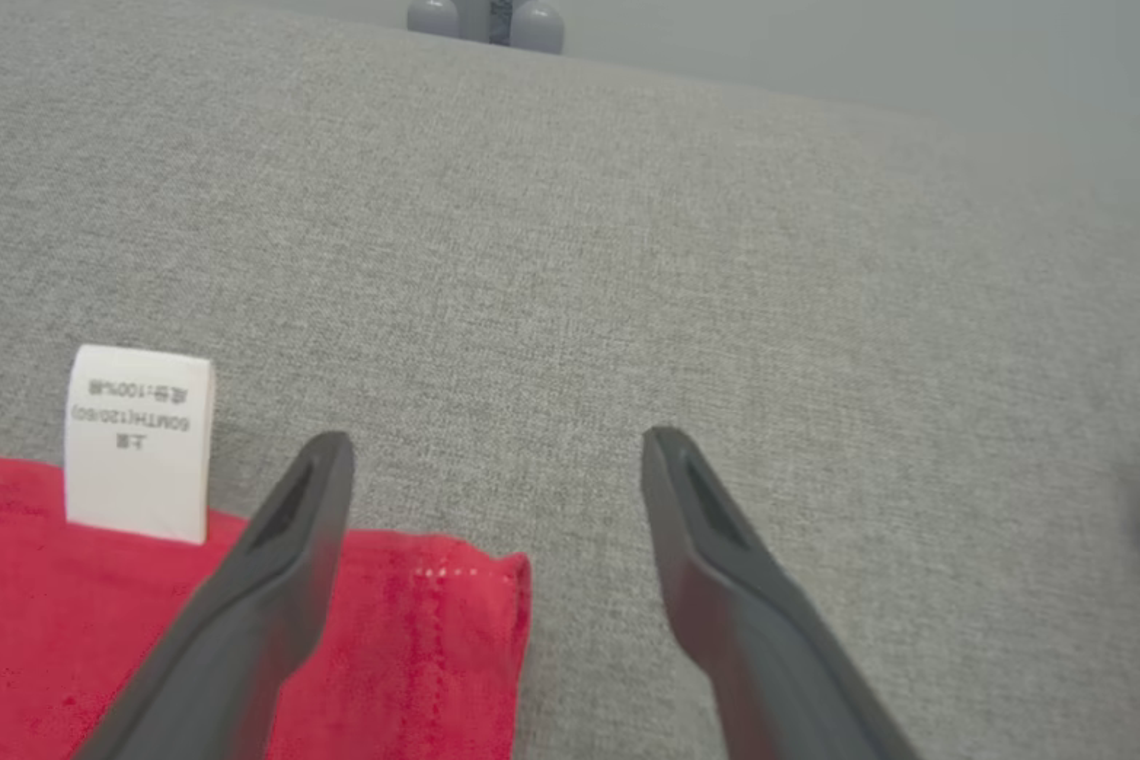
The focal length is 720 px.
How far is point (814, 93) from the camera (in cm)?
53.3
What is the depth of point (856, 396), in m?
0.166
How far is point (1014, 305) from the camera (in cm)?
19.3
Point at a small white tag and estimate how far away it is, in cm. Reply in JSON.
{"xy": [136, 422], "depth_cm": 11.8}
